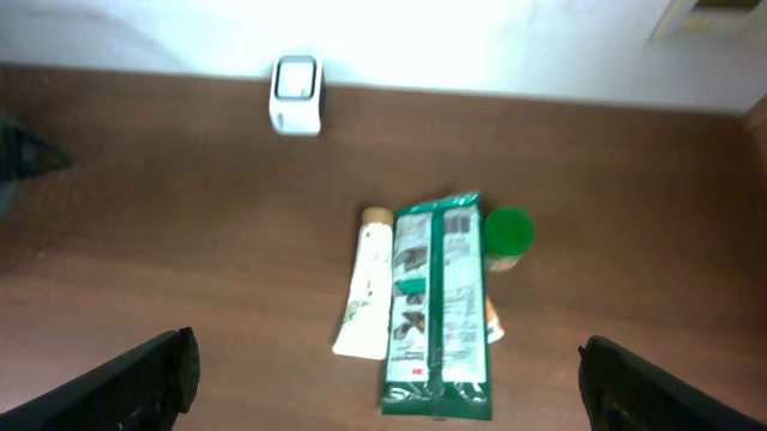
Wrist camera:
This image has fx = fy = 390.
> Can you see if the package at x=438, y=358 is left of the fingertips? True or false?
false
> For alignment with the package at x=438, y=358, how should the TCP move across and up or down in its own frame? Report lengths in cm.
right 7; down 29
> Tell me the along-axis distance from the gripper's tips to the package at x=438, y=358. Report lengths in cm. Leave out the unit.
29
